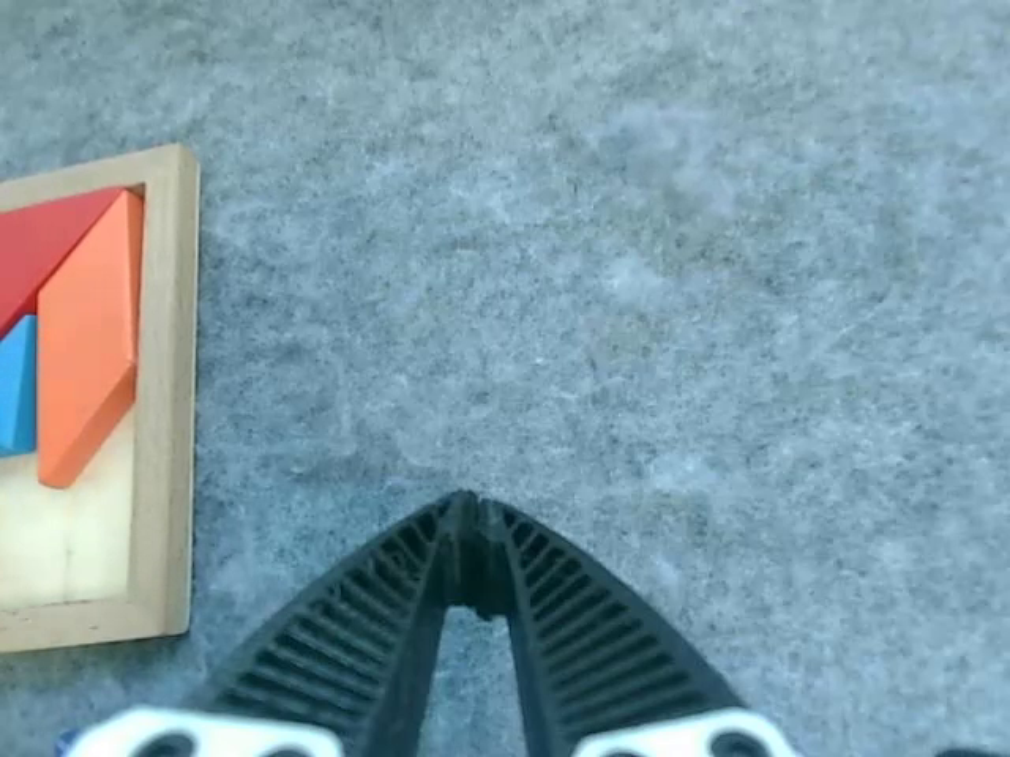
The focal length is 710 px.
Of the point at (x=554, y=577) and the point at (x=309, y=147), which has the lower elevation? It's the point at (x=309, y=147).
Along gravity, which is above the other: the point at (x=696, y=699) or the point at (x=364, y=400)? It's the point at (x=696, y=699).
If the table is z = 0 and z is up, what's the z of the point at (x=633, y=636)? It's 4.9 centimeters up.
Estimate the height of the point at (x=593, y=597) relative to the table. It's 4.3 centimeters up.
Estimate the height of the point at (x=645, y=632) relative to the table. It's 4.8 centimeters up.
